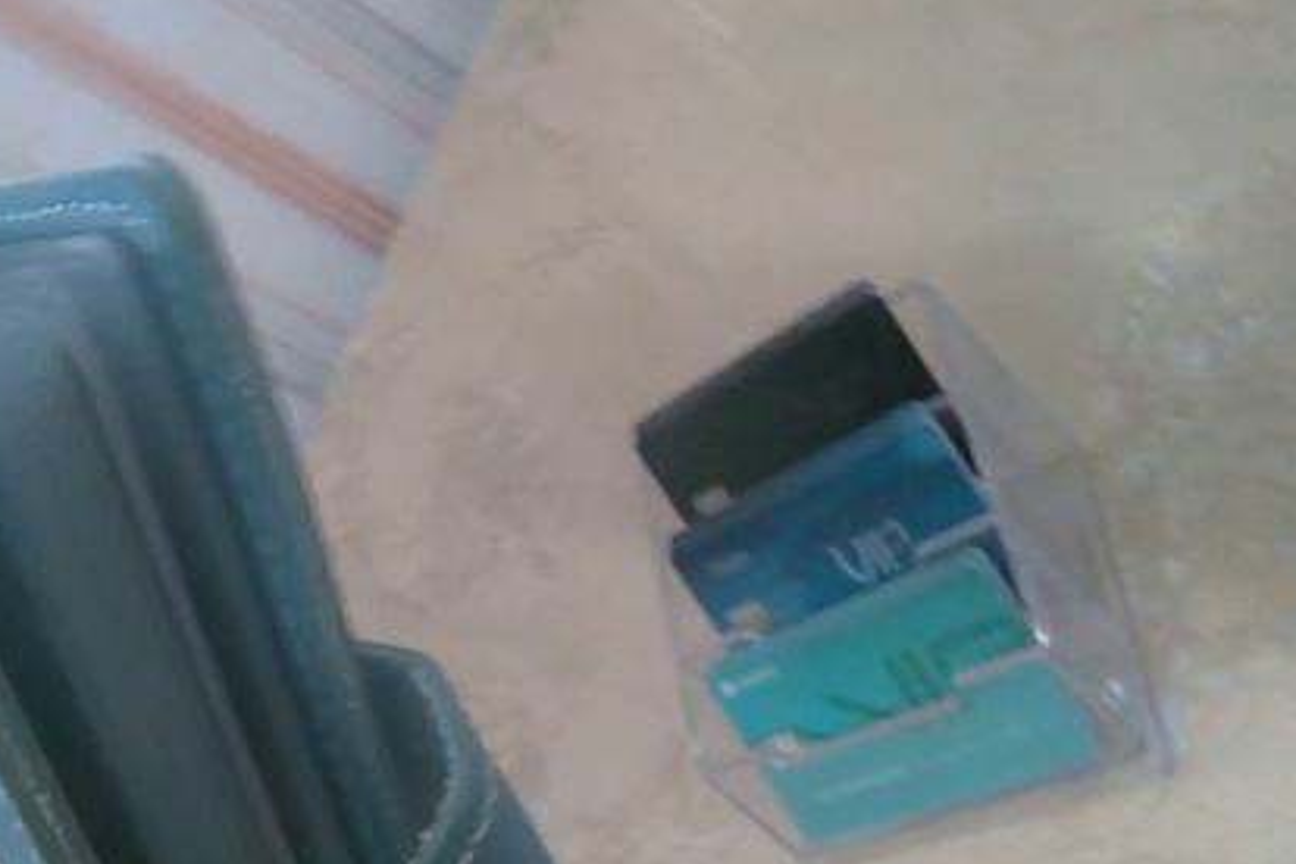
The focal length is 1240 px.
[request] A scanner reads this picture one horizontal line at a time, beginning with the bottom line. Which of the black credit card at [840, 367] or the blue card at [881, 505] does it reach first?
[reply] The blue card
[request] If the image were displayed upside down on a monitor, which of the black credit card at [840, 367] or the blue card at [881, 505] would a viewer see further down the screen?
[reply] The black credit card
